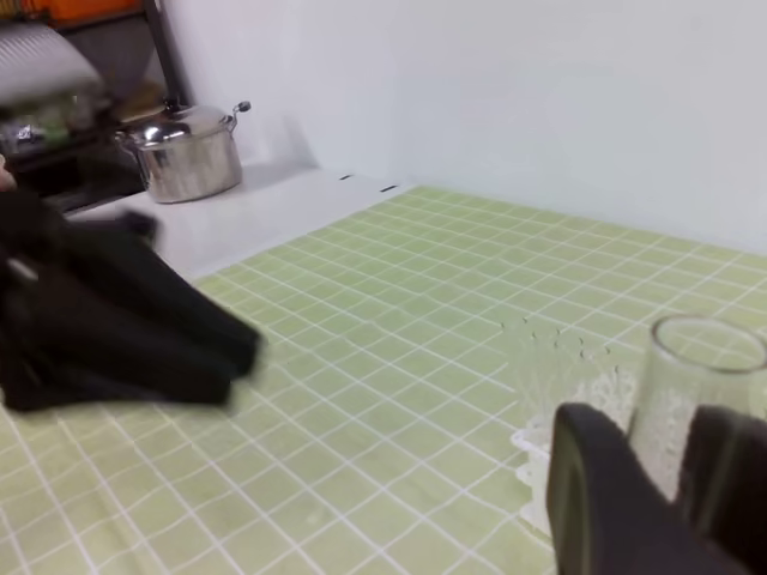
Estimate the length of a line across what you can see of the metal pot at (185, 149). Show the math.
Actual size ≈ 18.3 cm
Edge pixels: (182, 108), (184, 200)
Size in the image = √((184 − 182)² + (200 − 108)²) = 92 px
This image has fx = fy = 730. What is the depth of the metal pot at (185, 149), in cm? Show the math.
Depth = focal length × actual size ÷ size in the image = 730 × 18.3 ÷ 92 = 145.2 cm
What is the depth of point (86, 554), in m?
0.537
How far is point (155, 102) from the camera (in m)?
2.042
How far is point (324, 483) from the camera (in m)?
0.565
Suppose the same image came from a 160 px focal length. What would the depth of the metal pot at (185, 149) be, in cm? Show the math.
Depth = focal length × actual size ÷ size in the image = 160 × 18.3 ÷ 92 = 31.8 cm
